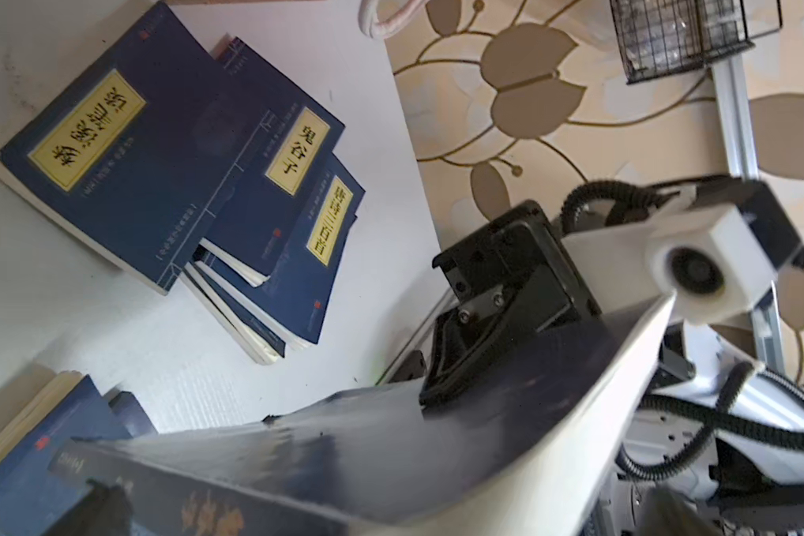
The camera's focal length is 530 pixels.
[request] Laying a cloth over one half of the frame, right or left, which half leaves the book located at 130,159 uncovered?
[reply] right
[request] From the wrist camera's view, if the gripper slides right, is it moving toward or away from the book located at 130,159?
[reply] away from
